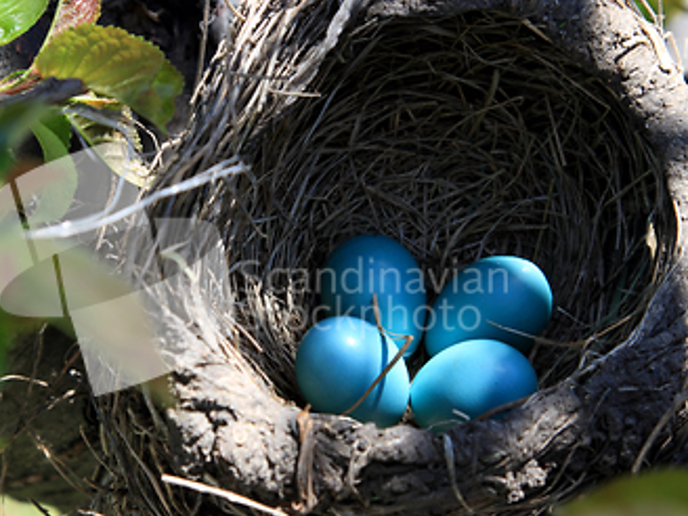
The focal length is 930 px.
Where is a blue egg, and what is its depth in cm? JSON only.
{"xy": [468, 382], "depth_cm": 24.1}
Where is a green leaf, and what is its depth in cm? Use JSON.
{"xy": [114, 68], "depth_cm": 20.5}
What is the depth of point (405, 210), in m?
0.30
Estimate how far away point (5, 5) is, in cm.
22.1
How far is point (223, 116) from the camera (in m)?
0.24
